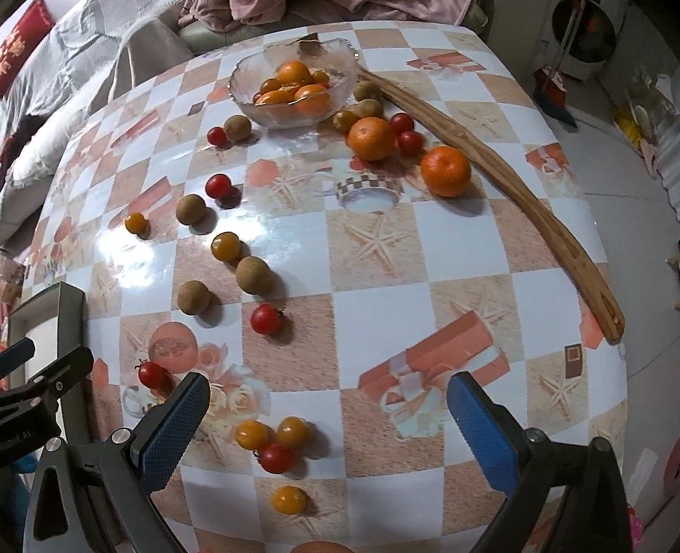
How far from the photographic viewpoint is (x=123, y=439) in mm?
54

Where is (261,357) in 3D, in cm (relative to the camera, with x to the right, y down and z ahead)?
(-5.3, 5.4, 18.0)

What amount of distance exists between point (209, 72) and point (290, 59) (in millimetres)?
151

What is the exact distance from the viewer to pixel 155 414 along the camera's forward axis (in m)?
0.07

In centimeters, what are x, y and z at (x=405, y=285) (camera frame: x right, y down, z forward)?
(4.4, 0.6, 18.7)

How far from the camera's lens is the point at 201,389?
93 millimetres

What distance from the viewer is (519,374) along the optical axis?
159mm

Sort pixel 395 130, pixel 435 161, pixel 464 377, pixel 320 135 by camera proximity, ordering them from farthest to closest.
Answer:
pixel 320 135 → pixel 395 130 → pixel 435 161 → pixel 464 377

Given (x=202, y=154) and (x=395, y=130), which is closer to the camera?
(x=395, y=130)

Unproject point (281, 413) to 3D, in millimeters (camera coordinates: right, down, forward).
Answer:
(-38, 90, 168)

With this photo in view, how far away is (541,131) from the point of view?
8.51 inches

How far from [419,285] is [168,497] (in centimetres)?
26.6

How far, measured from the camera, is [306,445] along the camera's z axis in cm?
16.0

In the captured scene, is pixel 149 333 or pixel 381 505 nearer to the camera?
pixel 381 505

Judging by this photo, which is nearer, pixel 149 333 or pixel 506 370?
pixel 506 370

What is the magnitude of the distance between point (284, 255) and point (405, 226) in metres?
0.09

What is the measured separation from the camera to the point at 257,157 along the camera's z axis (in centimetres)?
23.3

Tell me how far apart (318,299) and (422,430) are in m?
0.11

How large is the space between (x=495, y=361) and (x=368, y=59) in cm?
34.7

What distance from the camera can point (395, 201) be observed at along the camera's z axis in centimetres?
20.7

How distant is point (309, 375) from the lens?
0.572 ft

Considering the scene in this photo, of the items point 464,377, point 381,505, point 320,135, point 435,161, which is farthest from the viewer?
point 320,135

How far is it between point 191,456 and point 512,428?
0.21 meters
